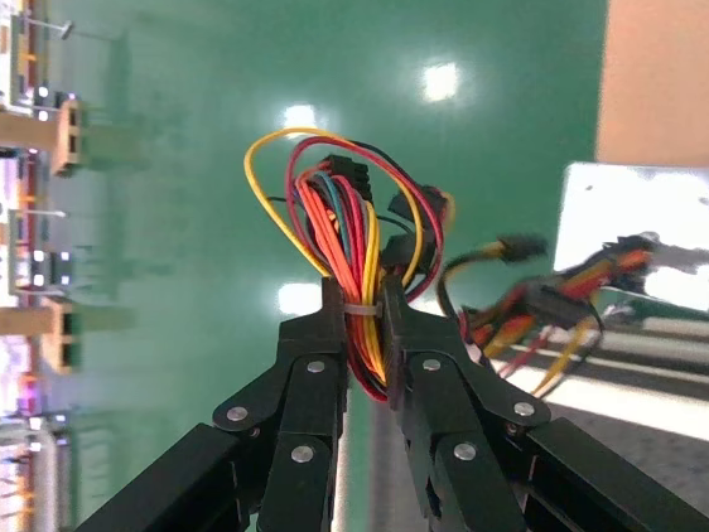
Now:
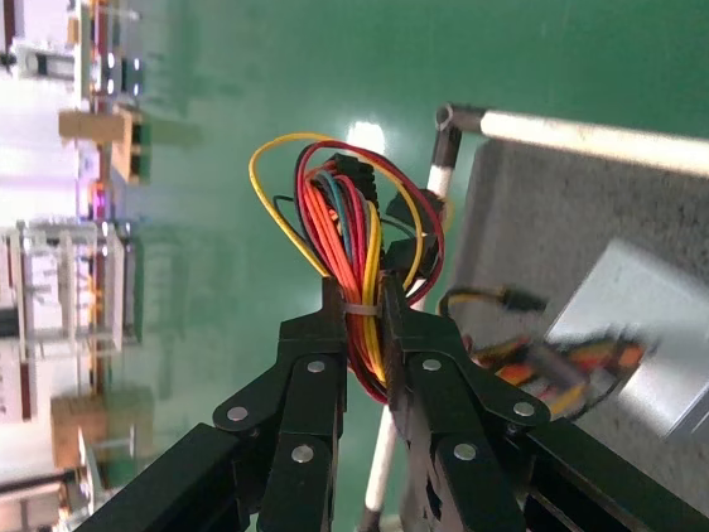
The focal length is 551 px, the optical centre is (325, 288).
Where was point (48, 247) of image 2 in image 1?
out of view
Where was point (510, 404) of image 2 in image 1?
on the gripper
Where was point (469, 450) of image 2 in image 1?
on the gripper
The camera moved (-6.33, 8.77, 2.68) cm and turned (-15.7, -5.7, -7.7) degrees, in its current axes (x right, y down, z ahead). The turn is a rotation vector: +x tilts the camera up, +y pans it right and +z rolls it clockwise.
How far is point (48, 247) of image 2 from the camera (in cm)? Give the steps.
Same point in image 1: out of view, so can't triangulate
Depth by eye ≈ 705.7 cm
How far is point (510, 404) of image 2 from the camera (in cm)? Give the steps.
Same point in image 1: it moves with the camera, so can't triangulate
Depth by eye ≈ 11.4 cm
